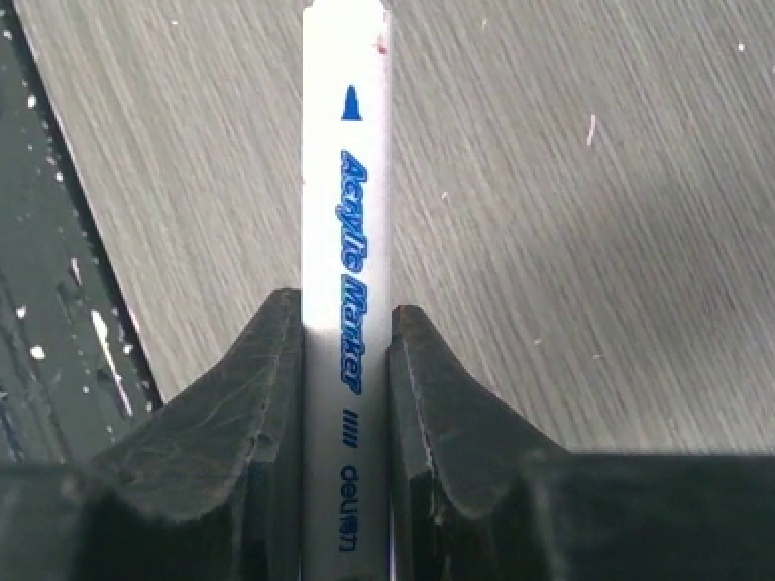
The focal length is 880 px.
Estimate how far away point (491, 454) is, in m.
0.082
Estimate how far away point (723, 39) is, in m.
0.268
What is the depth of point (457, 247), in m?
0.290
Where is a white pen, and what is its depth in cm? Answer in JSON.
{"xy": [348, 226], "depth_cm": 11.6}
